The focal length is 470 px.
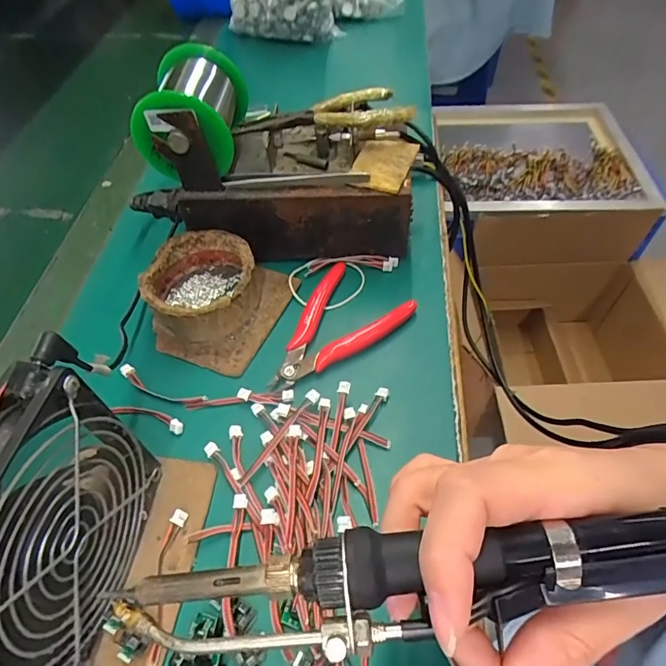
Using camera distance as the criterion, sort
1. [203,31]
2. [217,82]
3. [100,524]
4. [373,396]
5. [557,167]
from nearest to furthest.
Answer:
[100,524]
[373,396]
[217,82]
[203,31]
[557,167]

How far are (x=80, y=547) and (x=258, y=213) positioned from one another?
0.813 ft

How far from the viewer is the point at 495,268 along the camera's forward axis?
1089mm

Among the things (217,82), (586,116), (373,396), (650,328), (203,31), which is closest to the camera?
(373,396)

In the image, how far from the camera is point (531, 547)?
140 millimetres

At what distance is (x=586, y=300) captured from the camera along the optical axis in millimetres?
1191

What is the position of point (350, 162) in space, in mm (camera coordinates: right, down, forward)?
(14, -132, 364)

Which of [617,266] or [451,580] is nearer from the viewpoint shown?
[451,580]

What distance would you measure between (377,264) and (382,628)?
11.58 inches

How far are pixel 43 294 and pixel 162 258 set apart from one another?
0.115 m

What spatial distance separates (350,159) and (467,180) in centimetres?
73.0

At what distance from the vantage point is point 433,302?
37.0 cm

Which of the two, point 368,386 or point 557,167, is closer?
point 368,386

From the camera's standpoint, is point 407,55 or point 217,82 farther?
point 407,55

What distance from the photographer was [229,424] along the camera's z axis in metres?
0.312

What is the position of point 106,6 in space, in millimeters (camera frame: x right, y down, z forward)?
(-430, -621, 893)

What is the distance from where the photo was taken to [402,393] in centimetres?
32.5

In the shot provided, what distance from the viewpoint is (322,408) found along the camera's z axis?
1.031ft

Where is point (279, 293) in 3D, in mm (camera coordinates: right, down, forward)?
(-43, -32, 380)

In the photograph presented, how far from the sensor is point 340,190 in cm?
34.8

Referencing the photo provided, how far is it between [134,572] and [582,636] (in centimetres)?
22.5

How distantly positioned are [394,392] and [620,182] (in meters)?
0.955

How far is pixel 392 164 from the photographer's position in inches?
13.97
